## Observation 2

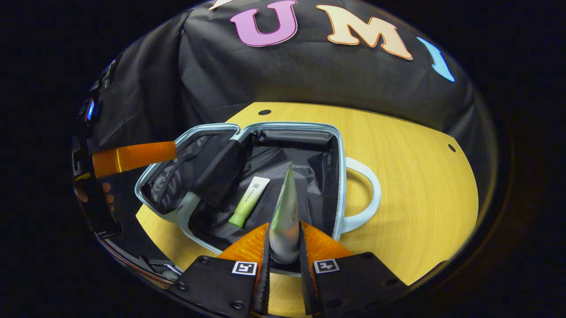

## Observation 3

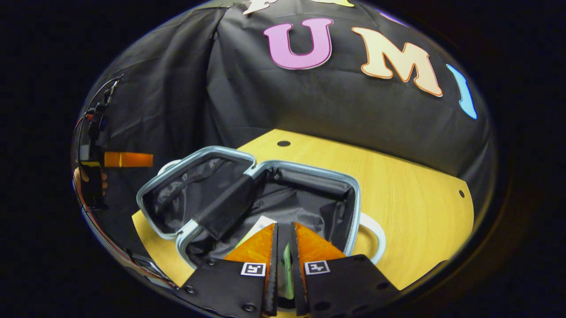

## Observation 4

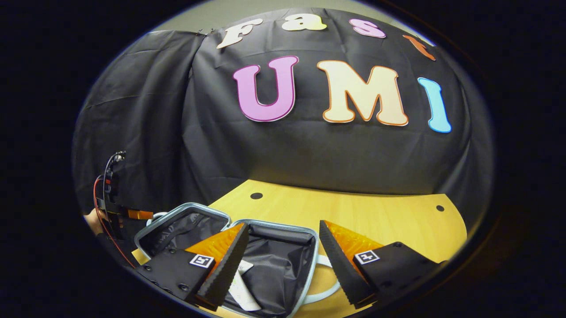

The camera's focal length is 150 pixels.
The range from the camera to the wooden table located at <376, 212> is 16.2 inches.
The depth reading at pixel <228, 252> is 3.3 inches.
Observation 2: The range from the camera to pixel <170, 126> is 21.9 inches.
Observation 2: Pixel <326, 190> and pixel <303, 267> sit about 8.1 inches from each other.
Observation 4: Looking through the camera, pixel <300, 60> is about 17.4 inches away.
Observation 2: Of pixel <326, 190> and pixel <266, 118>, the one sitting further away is pixel <266, 118>.
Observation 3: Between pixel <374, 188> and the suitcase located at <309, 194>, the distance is 7.5 inches.
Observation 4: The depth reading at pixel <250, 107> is 22.0 inches.
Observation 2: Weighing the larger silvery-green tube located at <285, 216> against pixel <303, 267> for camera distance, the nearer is pixel <303, 267>.
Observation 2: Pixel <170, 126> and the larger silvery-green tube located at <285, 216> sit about 31.5 inches from each other.
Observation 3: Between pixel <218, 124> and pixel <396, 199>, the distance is 37.9 inches.
